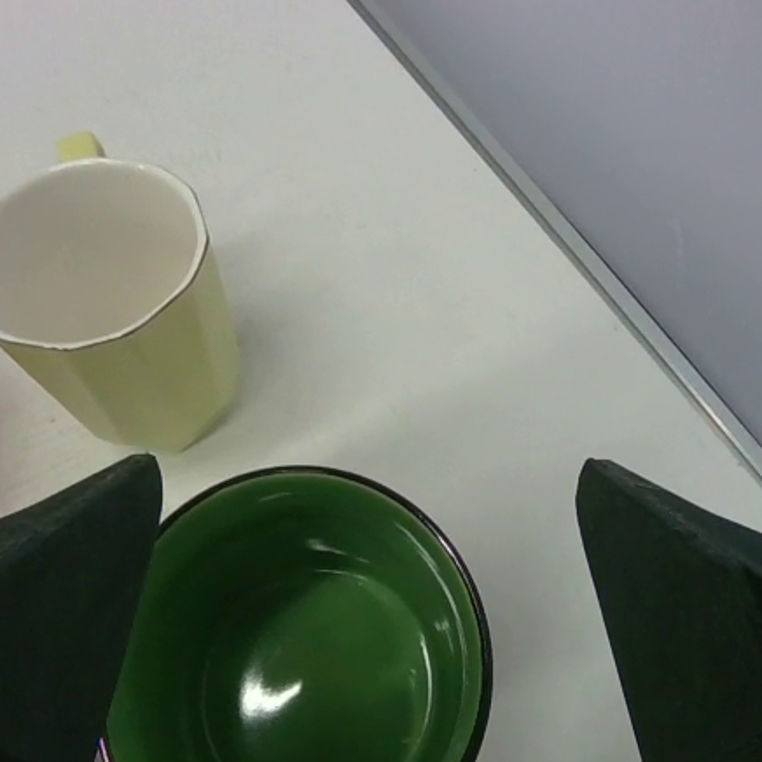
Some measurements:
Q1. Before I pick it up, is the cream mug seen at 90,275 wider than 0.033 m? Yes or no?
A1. yes

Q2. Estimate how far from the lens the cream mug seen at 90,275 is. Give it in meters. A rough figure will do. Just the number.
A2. 0.28

